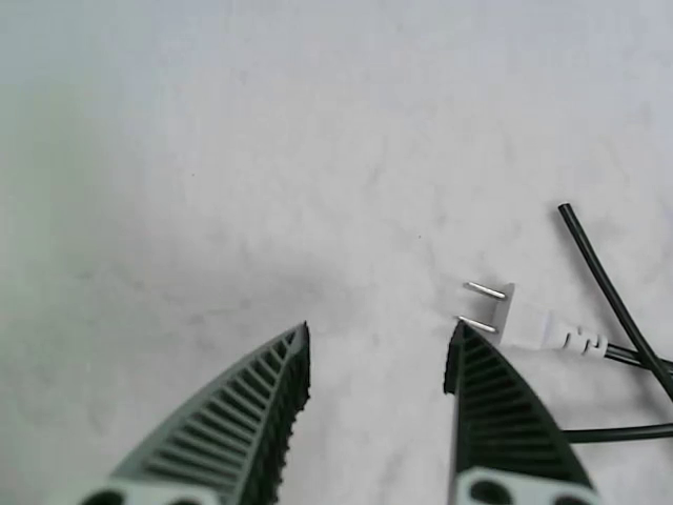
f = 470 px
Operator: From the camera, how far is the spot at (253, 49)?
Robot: Maybe 21 cm.
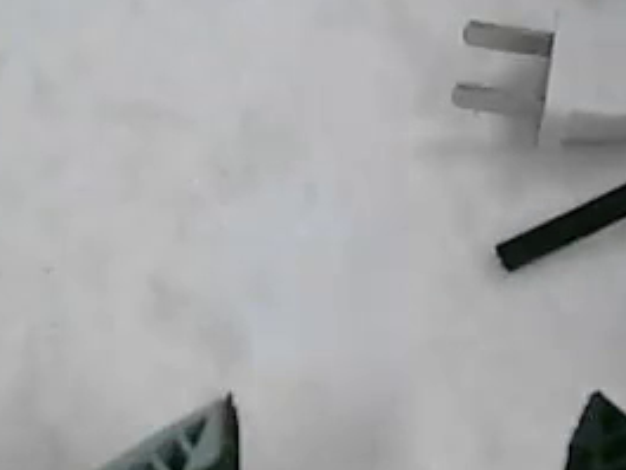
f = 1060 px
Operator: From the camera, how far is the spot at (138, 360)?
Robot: Maybe 19 cm.
